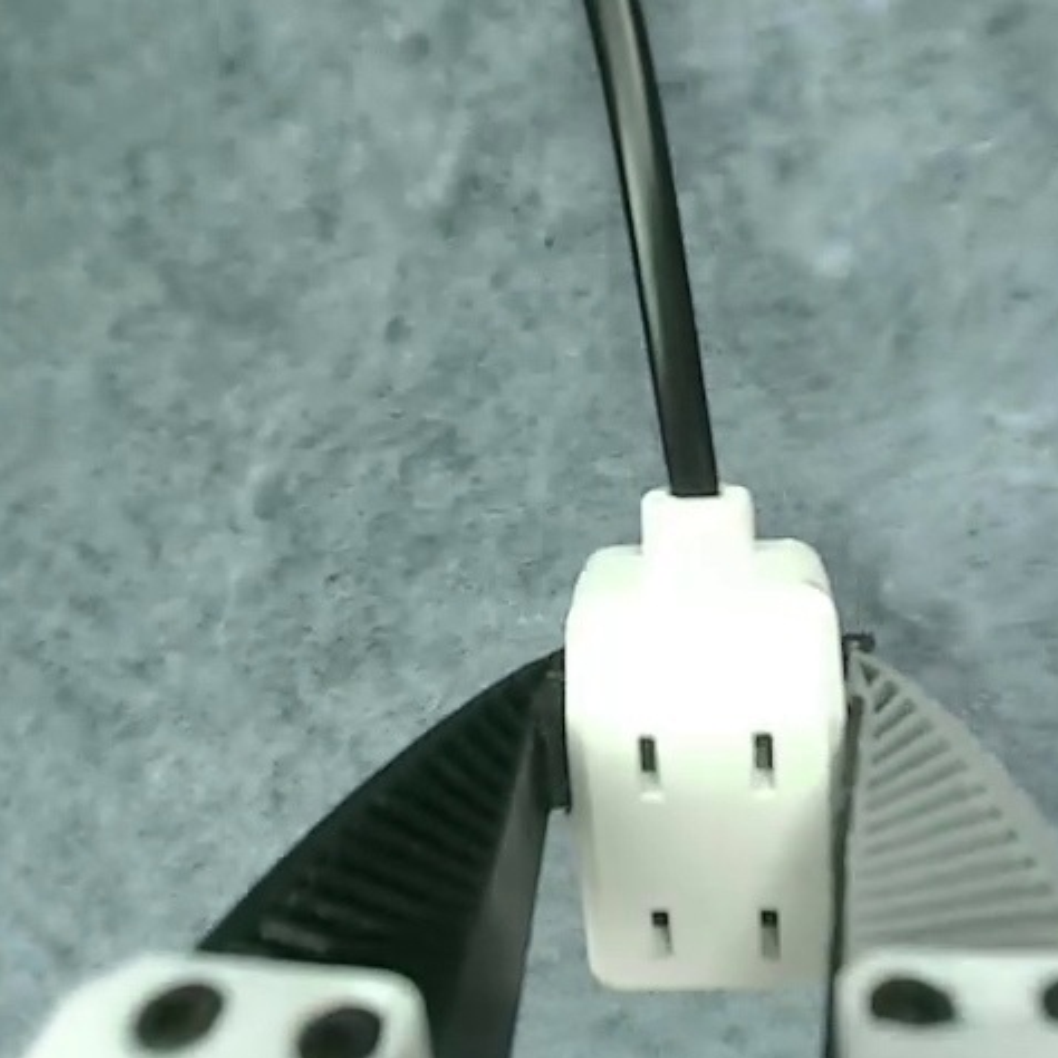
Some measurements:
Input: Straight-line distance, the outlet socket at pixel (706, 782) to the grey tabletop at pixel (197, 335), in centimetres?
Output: 8.0 centimetres
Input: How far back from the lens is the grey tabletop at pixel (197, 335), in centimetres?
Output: 12.2 centimetres
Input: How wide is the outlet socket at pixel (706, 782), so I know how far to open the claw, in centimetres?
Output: 3.0 centimetres
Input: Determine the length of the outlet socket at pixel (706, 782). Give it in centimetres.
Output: 5.6 centimetres
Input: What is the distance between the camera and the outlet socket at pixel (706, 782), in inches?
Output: 4.3 inches
